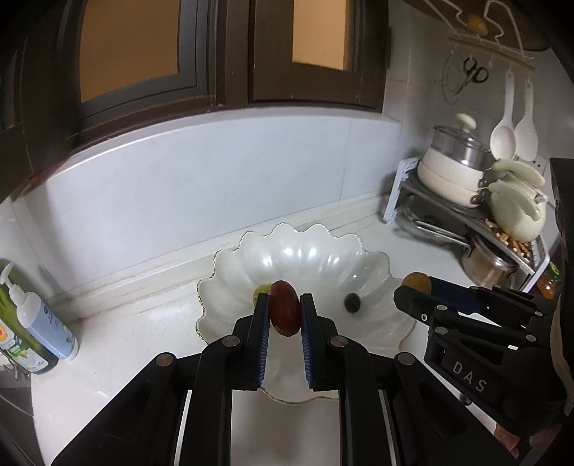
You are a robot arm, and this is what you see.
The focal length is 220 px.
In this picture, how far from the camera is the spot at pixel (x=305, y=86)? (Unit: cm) ~33 cm.
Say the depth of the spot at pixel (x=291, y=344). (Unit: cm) ~28 cm.
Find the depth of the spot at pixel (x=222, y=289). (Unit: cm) ~30 cm.
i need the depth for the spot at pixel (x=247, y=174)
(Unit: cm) ~32 cm.
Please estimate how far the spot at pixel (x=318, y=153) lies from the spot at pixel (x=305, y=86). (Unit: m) ~0.14 m.
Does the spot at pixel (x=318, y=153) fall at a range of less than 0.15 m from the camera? No.
